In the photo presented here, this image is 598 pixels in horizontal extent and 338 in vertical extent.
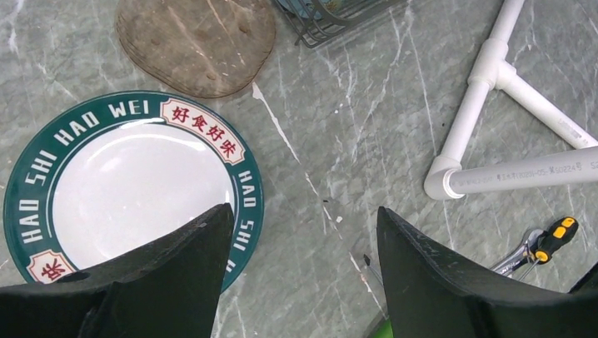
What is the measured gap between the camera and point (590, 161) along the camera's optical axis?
233 millimetres

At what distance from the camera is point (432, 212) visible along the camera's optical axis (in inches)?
16.78

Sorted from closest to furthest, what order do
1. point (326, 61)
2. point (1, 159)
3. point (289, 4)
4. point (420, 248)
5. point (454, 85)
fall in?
point (420, 248)
point (1, 159)
point (289, 4)
point (326, 61)
point (454, 85)

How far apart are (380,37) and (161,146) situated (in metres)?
0.29

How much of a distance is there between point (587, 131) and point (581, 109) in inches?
1.35

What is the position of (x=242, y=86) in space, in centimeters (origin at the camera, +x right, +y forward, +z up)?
(-5.8, 37.8, 8.6)

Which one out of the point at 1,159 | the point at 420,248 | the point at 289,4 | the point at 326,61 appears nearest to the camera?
the point at 420,248

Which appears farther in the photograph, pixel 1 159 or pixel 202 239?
pixel 1 159

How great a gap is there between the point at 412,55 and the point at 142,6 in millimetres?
313

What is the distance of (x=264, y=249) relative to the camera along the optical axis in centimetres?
36.7

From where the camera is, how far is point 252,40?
39.5 centimetres

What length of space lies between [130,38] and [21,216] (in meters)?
0.19

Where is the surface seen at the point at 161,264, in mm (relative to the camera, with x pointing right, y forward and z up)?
(-32, 86, -23)

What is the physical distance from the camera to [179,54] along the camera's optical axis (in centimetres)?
37.3

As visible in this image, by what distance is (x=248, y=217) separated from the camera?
33.8 centimetres

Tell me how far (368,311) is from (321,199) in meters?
0.13

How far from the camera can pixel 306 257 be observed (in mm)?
376

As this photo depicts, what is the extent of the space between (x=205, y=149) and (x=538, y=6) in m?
0.54

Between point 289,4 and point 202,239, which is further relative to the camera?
point 289,4

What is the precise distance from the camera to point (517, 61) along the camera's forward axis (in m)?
0.50

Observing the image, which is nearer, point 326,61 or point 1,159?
point 1,159

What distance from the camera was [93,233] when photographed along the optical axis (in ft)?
1.02

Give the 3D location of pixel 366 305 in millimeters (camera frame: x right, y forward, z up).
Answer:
(73, 386, -148)
